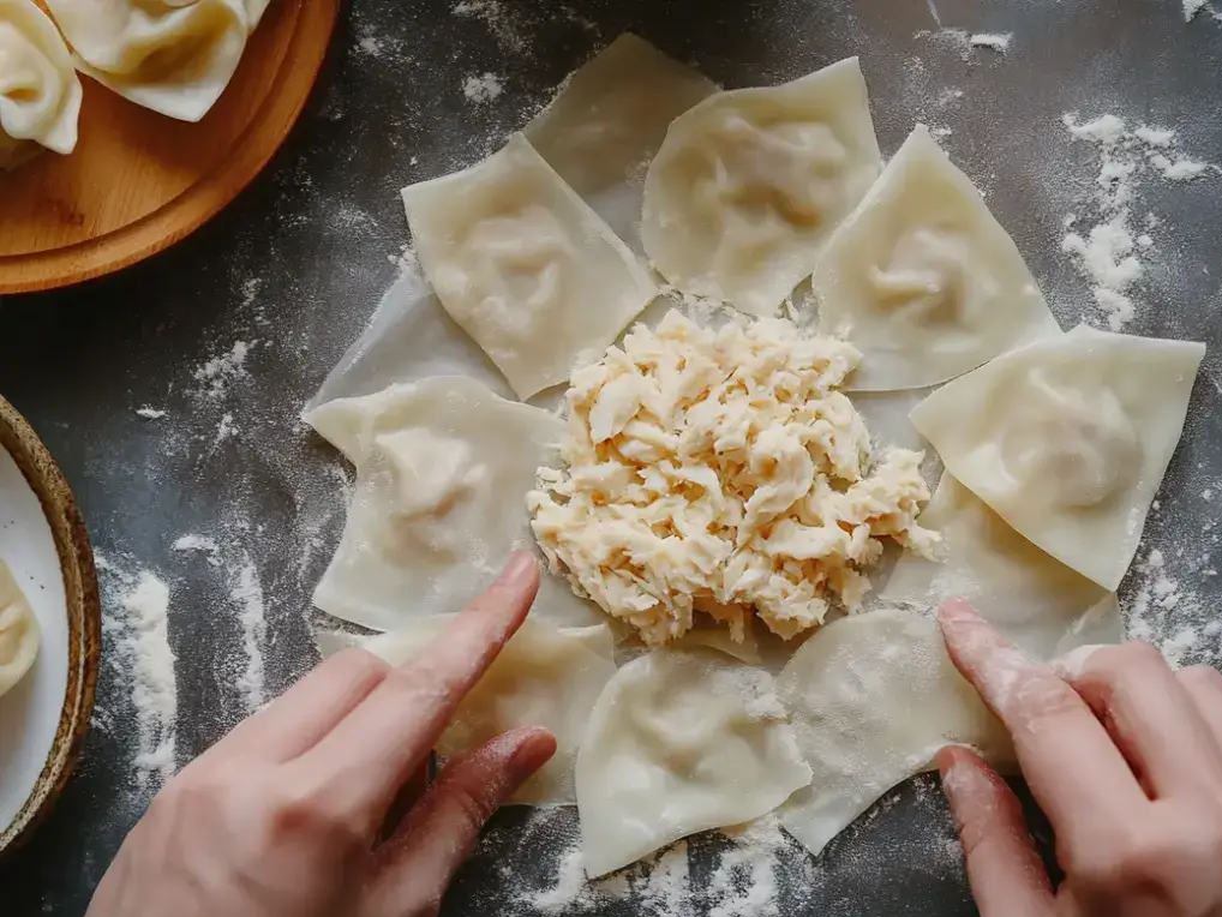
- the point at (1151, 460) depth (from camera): 46.3 centimeters
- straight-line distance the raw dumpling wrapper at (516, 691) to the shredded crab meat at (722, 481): 8.9 centimeters
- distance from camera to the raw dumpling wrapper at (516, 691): 46.1 centimeters
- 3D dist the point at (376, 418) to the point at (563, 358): 5.9 centimeters
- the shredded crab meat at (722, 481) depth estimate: 45.1 centimeters
